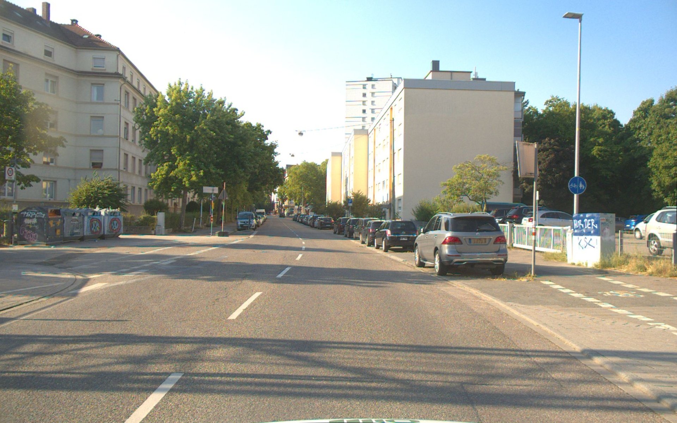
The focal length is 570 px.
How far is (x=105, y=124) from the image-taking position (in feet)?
178

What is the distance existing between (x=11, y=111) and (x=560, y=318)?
2703cm

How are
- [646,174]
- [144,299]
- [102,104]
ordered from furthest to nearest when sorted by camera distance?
1. [646,174]
2. [102,104]
3. [144,299]

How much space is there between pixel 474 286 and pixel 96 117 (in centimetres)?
4936

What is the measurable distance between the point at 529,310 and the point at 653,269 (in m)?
7.48

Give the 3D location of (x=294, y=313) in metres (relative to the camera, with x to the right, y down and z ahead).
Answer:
(-0.78, 1.58, 8.97)

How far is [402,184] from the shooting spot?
63807 mm

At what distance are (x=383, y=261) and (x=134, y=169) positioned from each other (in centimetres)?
4656

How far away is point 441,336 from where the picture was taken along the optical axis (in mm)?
7428

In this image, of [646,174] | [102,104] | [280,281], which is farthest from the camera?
[646,174]

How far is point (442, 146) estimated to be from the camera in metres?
63.2

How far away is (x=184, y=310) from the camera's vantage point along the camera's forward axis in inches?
364

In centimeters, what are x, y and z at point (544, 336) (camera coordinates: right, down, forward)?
(270, 164, 766)

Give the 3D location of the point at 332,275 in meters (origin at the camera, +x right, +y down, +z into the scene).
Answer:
(-0.31, 1.75, 15.44)

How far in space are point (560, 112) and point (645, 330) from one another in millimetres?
62739

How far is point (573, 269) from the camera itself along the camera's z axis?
17.2m

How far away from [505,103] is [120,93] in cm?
4060

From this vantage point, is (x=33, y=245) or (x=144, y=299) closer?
(x=144, y=299)

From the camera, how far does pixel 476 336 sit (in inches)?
297

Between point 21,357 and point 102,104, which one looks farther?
point 102,104

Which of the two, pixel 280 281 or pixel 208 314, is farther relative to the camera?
pixel 280 281

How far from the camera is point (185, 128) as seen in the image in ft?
147

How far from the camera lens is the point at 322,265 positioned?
60.3 ft
